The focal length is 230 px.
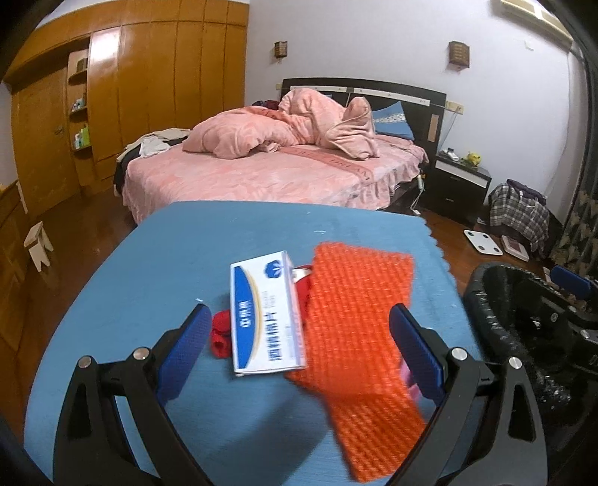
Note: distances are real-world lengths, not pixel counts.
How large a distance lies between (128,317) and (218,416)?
170 mm

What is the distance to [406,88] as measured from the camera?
1620 millimetres

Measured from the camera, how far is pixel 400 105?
1.684 meters

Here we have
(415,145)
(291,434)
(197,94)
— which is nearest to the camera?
(291,434)

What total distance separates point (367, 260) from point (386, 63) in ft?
7.994

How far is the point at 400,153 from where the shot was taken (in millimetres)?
1410

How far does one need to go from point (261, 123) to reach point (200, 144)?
33.3cm

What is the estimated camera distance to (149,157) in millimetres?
1081

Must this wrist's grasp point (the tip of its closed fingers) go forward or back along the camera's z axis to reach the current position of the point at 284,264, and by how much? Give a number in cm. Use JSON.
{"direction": "forward", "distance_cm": 7.4}

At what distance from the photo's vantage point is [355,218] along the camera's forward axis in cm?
44.1

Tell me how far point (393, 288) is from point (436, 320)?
0.349 ft

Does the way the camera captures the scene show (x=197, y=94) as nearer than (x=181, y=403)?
No

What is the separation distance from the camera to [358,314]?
0.640 ft

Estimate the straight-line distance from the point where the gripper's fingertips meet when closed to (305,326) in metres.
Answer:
0.085

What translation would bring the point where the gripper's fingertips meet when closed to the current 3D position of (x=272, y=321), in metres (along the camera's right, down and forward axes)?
(-0.022, 0.026, 0.048)

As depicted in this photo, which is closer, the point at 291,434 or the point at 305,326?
the point at 291,434

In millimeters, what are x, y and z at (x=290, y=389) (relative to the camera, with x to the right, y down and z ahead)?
(-9, 129, 179)

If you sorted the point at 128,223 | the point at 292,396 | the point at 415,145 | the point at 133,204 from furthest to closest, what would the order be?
the point at 415,145, the point at 128,223, the point at 133,204, the point at 292,396

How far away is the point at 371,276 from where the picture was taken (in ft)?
0.702

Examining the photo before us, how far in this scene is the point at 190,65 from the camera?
208.0 cm

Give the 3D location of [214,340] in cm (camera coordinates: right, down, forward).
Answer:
(-7.5, 8.2, 18.0)

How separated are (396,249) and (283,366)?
28.4cm

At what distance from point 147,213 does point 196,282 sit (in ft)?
2.668

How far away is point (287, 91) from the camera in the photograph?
2462 millimetres

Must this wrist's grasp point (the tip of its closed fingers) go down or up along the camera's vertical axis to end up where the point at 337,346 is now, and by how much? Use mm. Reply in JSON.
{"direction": "down", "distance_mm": 52}

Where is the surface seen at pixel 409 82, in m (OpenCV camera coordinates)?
(1.044, -1.567, 1.596)

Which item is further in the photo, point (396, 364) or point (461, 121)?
point (461, 121)
